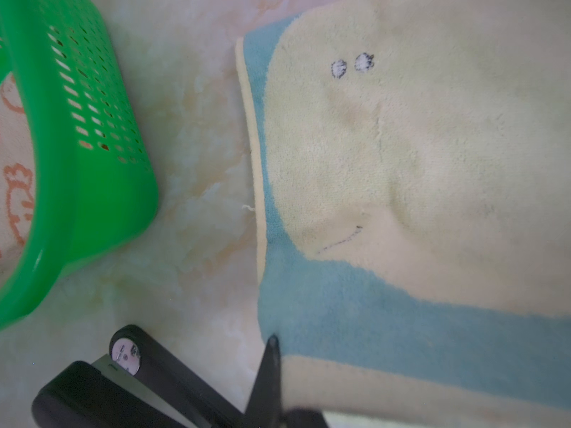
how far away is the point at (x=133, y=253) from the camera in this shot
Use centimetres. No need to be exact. The point at (x=133, y=253) sits about 20 cm away.
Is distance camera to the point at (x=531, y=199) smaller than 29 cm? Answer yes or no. Yes
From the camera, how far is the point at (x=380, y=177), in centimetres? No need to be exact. The camera is 14 cm from the point at (x=380, y=177).
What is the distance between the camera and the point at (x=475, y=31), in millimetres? I'd estimate 126 mm.
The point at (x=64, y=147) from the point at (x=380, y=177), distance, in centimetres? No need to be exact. Looks like 15 cm.
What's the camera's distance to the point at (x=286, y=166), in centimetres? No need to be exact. About 15 cm.
